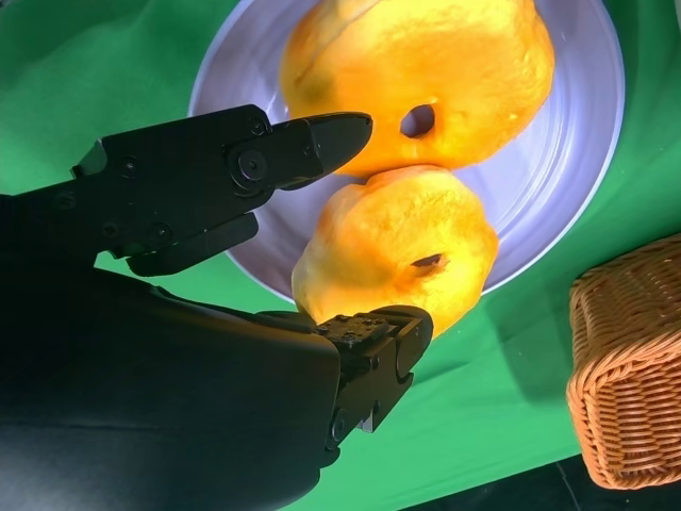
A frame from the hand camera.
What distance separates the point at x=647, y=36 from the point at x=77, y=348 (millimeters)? 242
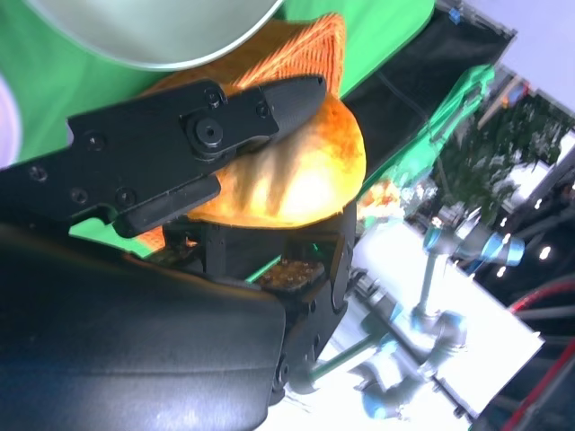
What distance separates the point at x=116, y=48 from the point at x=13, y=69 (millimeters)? 94
